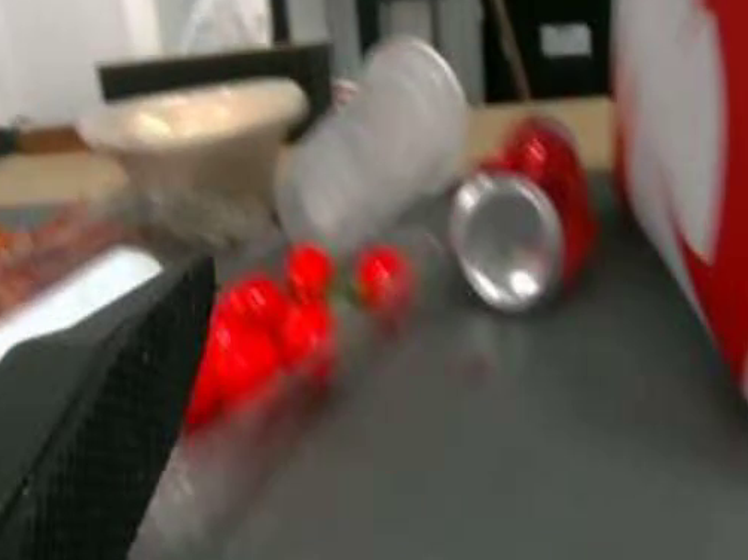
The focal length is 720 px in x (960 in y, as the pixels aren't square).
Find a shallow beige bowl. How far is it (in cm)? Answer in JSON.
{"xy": [189, 143], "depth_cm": 43.4}
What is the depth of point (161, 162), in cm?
44.5
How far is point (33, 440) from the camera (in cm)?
7.4
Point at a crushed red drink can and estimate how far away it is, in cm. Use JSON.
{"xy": [521, 220], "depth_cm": 36.1}
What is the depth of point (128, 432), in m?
0.089
